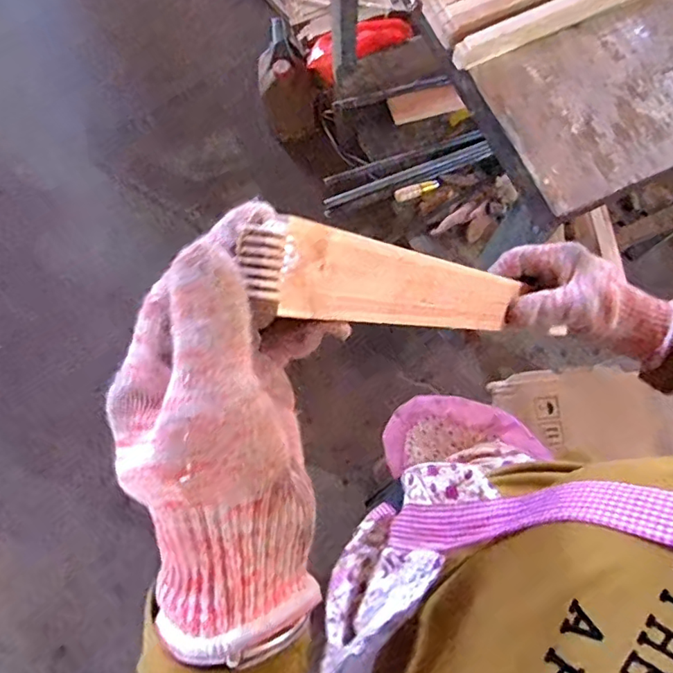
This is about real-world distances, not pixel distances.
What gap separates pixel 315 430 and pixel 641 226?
92.9cm

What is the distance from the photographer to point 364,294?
24.9 centimetres

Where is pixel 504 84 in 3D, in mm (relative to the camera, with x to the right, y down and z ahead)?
(210, -315, 625)

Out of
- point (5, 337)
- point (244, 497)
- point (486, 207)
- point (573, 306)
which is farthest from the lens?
point (5, 337)

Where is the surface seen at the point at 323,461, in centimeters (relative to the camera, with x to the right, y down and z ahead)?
(-2.9, 31.5, 142.5)

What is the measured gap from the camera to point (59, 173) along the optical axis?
1547 millimetres

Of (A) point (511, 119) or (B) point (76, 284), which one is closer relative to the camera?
(A) point (511, 119)

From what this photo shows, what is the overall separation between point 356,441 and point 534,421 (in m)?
0.581

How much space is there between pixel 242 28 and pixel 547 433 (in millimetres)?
1822

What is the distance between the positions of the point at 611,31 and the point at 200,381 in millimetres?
744

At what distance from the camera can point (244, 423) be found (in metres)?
0.188

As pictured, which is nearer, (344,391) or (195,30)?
(344,391)

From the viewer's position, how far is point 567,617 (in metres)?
0.195

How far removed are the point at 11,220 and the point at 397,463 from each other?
1338mm

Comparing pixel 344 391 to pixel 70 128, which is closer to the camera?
pixel 344 391

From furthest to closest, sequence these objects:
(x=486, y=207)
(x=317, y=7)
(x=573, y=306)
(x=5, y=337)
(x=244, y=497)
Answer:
(x=5, y=337), (x=317, y=7), (x=486, y=207), (x=573, y=306), (x=244, y=497)

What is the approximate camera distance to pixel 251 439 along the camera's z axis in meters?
0.189

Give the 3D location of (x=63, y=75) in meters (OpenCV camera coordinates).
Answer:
(-0.803, -0.775, 1.567)

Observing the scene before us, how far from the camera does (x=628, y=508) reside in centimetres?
20.5

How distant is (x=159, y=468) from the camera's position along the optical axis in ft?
0.614

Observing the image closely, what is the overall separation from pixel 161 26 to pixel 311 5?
74.0cm

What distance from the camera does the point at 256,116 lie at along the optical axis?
1572mm

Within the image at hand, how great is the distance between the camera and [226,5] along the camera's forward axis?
1908 millimetres
